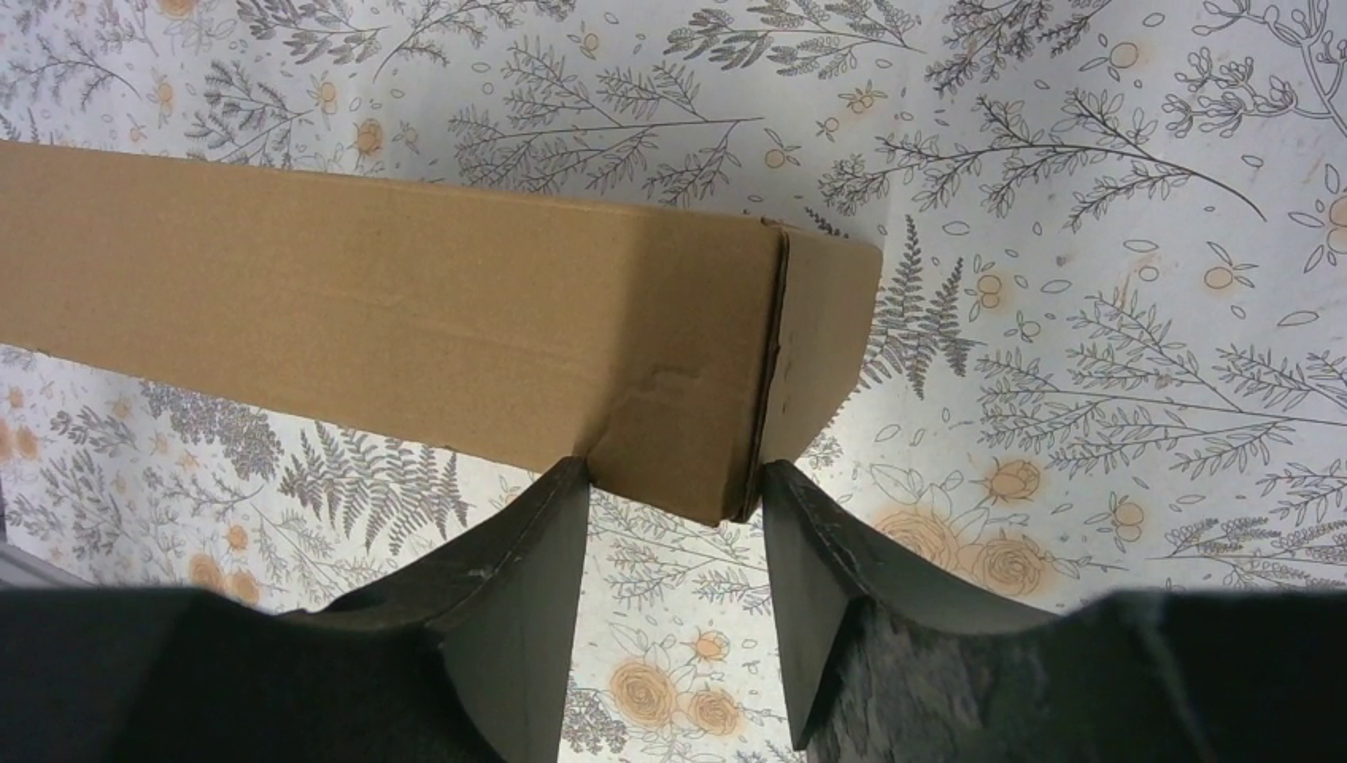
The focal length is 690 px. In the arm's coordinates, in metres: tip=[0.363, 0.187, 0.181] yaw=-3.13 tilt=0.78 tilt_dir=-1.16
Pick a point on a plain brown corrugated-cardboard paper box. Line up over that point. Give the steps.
Plain brown corrugated-cardboard paper box: pixel (521, 329)
Going straight down, the gripper lands at: (676, 473)
Offset right in the image: about -0.032 m
Offset up in the image: about 0.031 m
Image right, in the arm's axes = (cos(yaw), sin(yaw)) = (cos(-3.13), sin(-3.13)) = (-1.000, -0.012)
Image up, in the arm's axes = (-sin(yaw), cos(yaw)) = (0.012, -1.000)
Move = offset right * image right + offset up * image up = -0.032 * (-1.000, -0.012) + 0.031 * (0.012, -1.000) = (0.032, -0.031) m
Target = tip + move = (0.363, 0.187) + (0.032, -0.031) = (0.395, 0.156) m
Distance to move = sqrt(0.032^2 + (-0.031)^2) = 0.045 m
Lined up before the move (within 0.02 m)? 0.045 >= 0.02, so no
